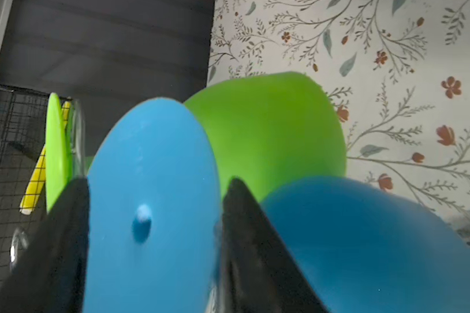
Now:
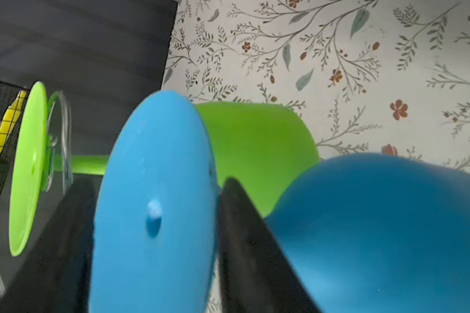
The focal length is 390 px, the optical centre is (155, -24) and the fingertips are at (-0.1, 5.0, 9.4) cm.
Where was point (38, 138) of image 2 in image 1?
[61, 147]
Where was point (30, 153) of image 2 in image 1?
[57, 162]
